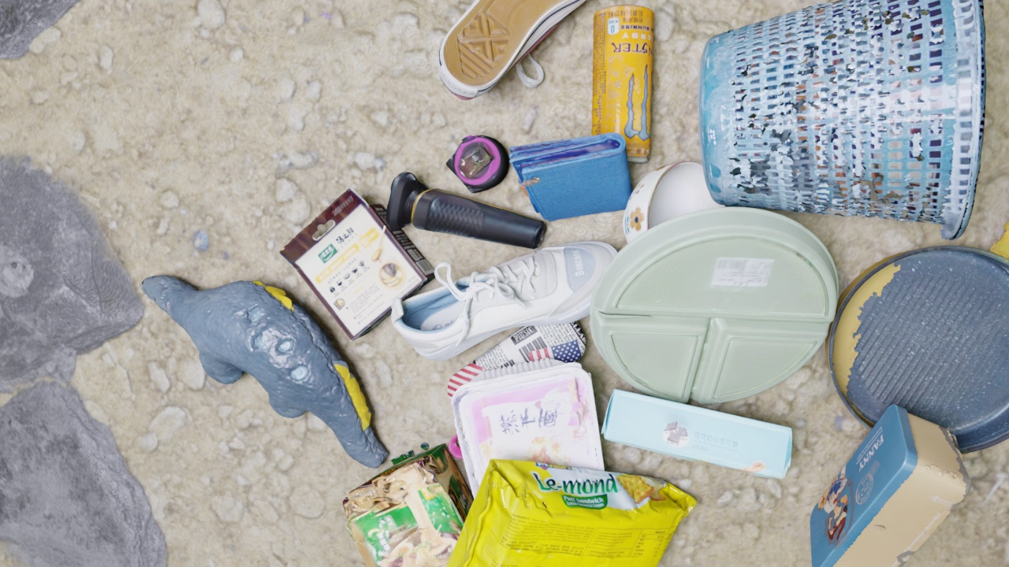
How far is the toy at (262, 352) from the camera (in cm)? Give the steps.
Edge pixels: (142, 282), (371, 413)
Physical size across the line of sight ≈ 29.4 cm
Apparent size = √((371 − 142)² + (413 − 282)²) = 264 px
Focal length ≈ 720 px
Distance = focal length × physical size ÷ apparent size = 720 × 29.4 ÷ 264 = 80.2 cm
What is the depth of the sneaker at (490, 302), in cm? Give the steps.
Edge pixels: (390, 320), (616, 252)
Physical size across the line of sight ≈ 23.6 cm
Apparent size = √((616 − 390)² + (320 − 252)²) = 236 px
Distance = focal length × physical size ÷ apparent size = 720 × 23.6 ÷ 236 = 72.0 cm
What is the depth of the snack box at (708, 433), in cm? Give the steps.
Edge pixels: (606, 414), (791, 455)
Physical size across the line of sight ≈ 18.8 cm
Apparent size = √((791 − 606)² + (455 − 414)²) = 189 px
Distance = focal length × physical size ÷ apparent size = 720 × 18.8 ÷ 189 = 71.6 cm
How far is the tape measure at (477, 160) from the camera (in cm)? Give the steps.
Edge pixels: (462, 138), (501, 181)
Physical size across the line of sight ≈ 6.0 cm
Apparent size = √((501 − 462)² + (181 − 138)²) = 58 px
Distance = focal length × physical size ÷ apparent size = 720 × 6.0 ÷ 58 = 74.5 cm
